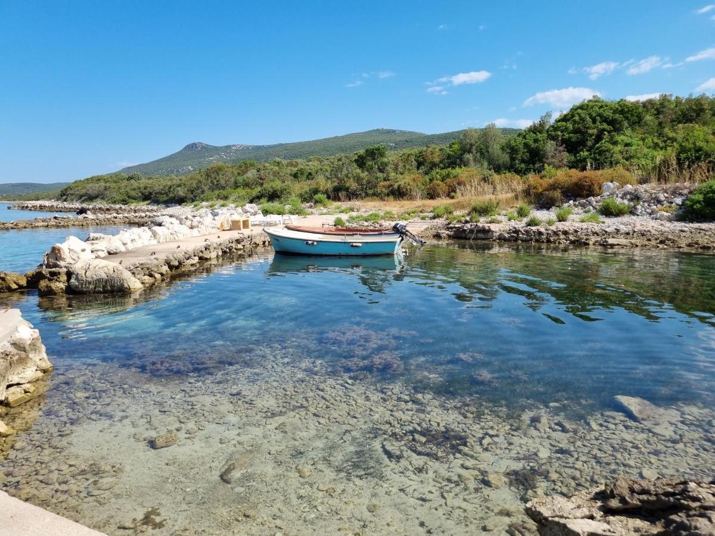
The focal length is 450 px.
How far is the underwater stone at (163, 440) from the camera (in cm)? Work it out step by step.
Edge pixels: (149, 445), (177, 436)
True size ≈ 31.4 cm
Apparent size = √((177 − 149)² + (445 − 436)²) = 29 px
Distance = focal length × true size ÷ apparent size = 450 × 31.4 ÷ 29 = 487.2 cm
